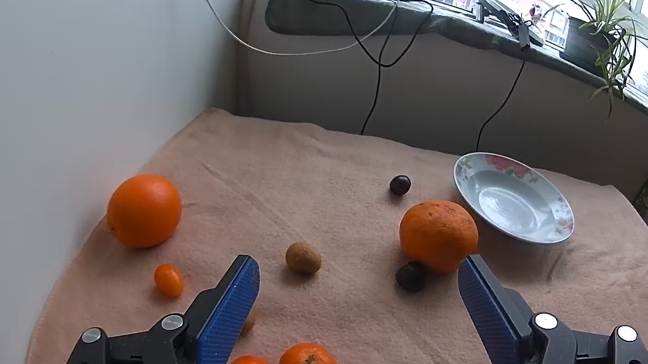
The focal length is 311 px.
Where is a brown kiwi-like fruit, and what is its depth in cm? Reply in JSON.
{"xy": [304, 257], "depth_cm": 24.1}
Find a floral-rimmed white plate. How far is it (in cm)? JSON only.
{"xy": [557, 204], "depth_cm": 36.4}
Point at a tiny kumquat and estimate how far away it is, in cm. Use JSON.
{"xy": [168, 280], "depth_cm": 19.5}
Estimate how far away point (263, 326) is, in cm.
20.2
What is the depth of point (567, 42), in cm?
59.5
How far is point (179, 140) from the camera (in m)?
0.361
